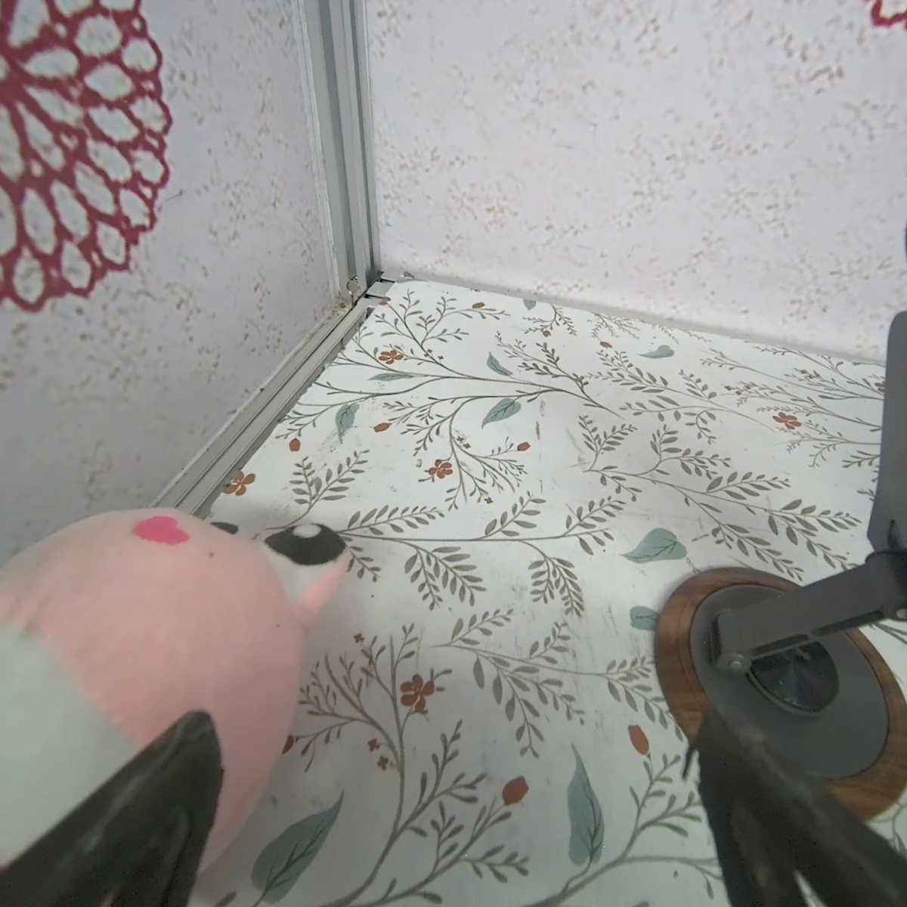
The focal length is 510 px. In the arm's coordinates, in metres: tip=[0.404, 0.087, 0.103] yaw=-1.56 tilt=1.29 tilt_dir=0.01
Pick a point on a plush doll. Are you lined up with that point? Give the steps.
Plush doll: pixel (147, 618)
Spot straight below the gripper: (458, 866)
Error right in the picture ≈ -0.079 m
Error up in the picture ≈ 0.033 m
Picture right, in the arm's axes = (cos(yaw), sin(yaw)) = (cos(-1.56), sin(-1.56)) = (0.011, -1.000)
Picture up, in the arm's axes = (-sin(yaw), cos(yaw)) = (1.000, 0.011)
Move = error right · picture right + error up · picture up = -0.079 · (0.011, -1.000) + 0.033 · (1.000, 0.011) = (0.032, 0.079) m
Goal = tip + move = (0.404, 0.087) + (0.032, 0.079) = (0.436, 0.166) m
Length of the move = √(0.032² + 0.079²) = 0.085 m
Lined up (within 0.02 m)? 0.085 ≥ 0.02, so no
